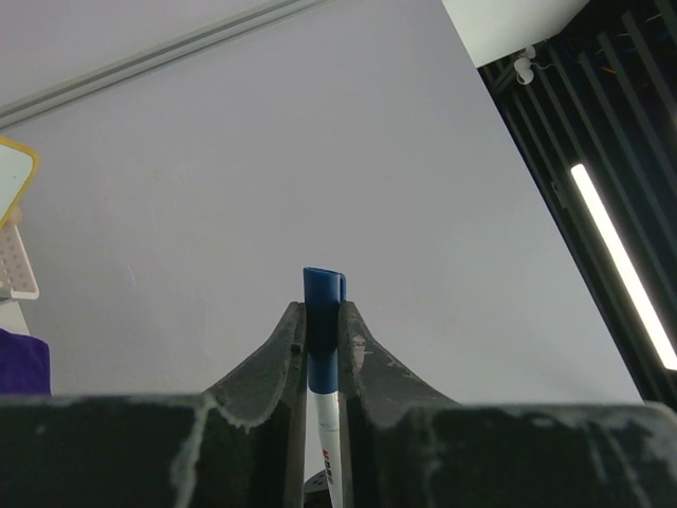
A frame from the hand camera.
pixel 249,66 z-depth: 872mm
Euclidean pixel 430,282–pixel 297,161: 332mm
camera depth of pixel 621,266: 2373mm
pixel 430,282 camera range: 843mm
d(pixel 249,66, pixel 446,131): 399mm
straight-line distance pixel 621,266 to pixel 518,65: 1172mm
pixel 446,131 depth value: 878mm
